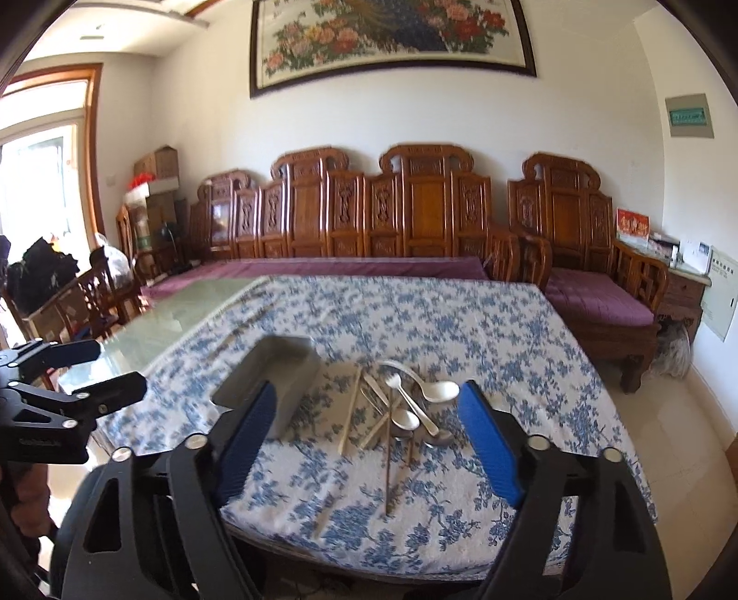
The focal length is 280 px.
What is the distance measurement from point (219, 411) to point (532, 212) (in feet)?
5.292

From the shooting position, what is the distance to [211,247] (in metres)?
1.848

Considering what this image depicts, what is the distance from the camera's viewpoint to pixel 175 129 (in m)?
1.607

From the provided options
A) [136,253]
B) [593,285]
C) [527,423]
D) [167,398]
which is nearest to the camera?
[527,423]

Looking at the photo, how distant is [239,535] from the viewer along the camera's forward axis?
0.277 metres

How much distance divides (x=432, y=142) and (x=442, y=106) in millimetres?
235

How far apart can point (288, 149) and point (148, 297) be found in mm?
1315

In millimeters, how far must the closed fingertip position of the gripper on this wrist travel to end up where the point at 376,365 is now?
405

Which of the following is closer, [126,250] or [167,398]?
[167,398]

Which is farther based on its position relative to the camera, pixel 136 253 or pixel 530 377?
pixel 136 253

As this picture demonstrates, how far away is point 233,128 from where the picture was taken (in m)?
1.545

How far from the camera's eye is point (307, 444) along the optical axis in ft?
1.211

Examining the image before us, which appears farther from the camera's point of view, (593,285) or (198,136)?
(198,136)

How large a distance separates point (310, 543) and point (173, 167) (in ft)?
8.466

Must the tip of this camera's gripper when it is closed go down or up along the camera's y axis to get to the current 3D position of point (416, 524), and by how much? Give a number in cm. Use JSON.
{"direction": "down", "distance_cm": 20.3}

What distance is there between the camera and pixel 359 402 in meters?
0.445

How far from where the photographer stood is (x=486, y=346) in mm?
558

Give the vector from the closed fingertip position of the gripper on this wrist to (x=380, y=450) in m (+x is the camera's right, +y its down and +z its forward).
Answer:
(0.017, 0.153, 0.226)

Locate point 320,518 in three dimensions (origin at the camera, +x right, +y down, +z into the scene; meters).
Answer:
(-0.055, 0.239, 0.263)

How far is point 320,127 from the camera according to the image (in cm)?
145.6

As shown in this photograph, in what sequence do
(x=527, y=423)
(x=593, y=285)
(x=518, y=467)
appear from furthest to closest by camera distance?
(x=593, y=285) > (x=527, y=423) > (x=518, y=467)

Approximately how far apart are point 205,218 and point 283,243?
76.5 centimetres

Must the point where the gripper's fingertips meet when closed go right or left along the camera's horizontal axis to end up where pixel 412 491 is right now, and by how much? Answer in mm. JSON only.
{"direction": "right", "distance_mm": 53}

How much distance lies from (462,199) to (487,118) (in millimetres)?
527

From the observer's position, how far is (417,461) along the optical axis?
33.4cm

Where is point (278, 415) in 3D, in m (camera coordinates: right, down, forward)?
(-0.125, 0.146, 0.370)

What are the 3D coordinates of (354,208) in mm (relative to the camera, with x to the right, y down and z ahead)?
(-72, -587, 1542)
